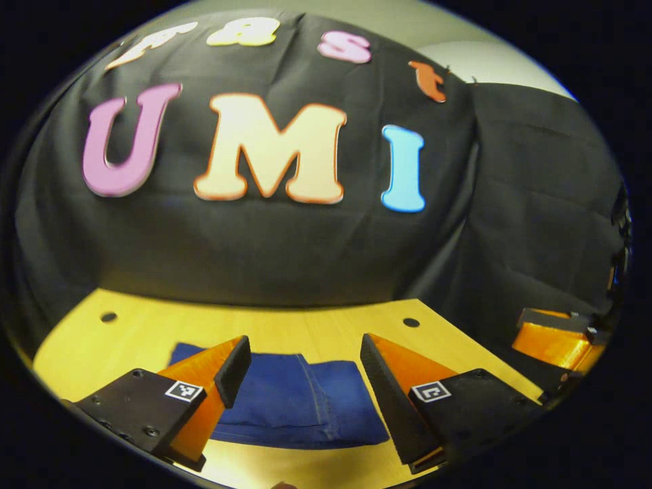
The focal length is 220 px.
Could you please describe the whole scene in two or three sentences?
Through a fisheye lens, two black and orange gripper fingers reach over a light wooden table where a folded dark blue cloth lies. Behind the table hangs a black cloth with colourful letters, including a large pink U, a cream M and a blue I, with smaller letters above them. Another orange and black object is visible at the right side.
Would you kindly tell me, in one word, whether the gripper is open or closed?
Open
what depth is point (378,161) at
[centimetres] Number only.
51.5
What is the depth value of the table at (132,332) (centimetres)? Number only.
32.0
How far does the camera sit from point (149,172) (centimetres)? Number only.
33.1
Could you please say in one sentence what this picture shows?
A two-fingered gripper is held over a piece of folded dark blue fabric on a light wooden table, with colourful letters on a black cloth behind it.
